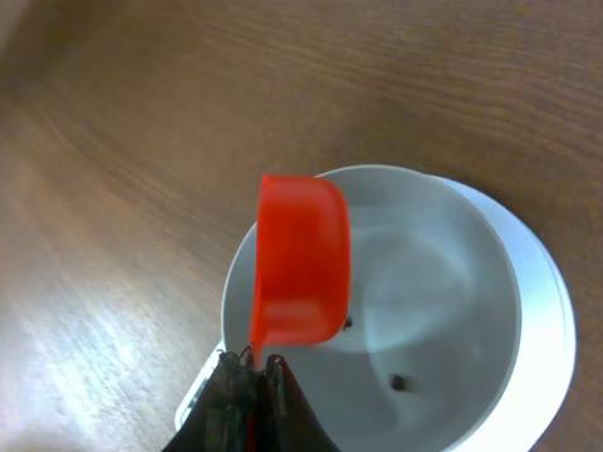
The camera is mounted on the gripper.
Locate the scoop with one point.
(x=300, y=276)

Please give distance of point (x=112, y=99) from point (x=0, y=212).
approx. 0.219 meters

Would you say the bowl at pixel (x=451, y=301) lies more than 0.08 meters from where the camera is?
yes

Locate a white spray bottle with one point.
I can't find the white spray bottle in this picture.

